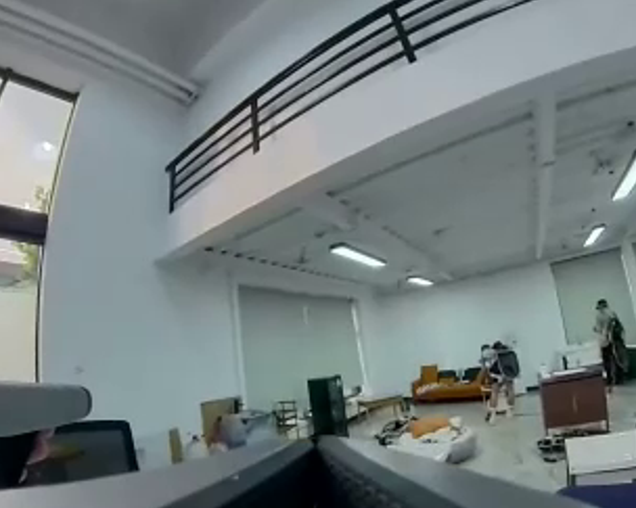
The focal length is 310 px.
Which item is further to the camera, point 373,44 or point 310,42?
point 310,42

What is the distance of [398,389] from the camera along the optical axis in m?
6.140

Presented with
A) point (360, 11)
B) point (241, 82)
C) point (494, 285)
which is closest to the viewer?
point (360, 11)

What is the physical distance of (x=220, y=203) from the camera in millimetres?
2713

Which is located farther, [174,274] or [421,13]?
[174,274]

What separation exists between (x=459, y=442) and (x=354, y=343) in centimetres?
332.9

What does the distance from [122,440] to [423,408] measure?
561.7 centimetres

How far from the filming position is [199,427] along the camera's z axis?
3.147m

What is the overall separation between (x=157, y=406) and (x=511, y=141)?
4.137m

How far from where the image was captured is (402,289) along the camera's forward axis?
6.506m

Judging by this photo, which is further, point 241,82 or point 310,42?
point 241,82

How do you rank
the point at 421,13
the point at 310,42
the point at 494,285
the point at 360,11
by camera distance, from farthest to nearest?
the point at 494,285
the point at 310,42
the point at 360,11
the point at 421,13

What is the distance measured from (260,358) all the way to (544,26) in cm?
446.6

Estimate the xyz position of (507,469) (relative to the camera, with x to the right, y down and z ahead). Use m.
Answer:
(1.840, 2.043, 2.358)

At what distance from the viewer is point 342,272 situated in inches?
218.48

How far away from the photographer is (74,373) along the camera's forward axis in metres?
2.385

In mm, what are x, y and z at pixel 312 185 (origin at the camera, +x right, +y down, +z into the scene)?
(-38, -504, 2282)

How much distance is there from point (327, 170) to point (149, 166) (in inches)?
105.61

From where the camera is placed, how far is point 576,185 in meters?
2.830

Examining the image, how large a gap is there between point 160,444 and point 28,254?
2.413 m

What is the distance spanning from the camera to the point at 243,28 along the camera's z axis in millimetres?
3279

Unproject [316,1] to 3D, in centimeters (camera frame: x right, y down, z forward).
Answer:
(-1.4, -262.7, 283.6)

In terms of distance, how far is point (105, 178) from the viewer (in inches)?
124.42
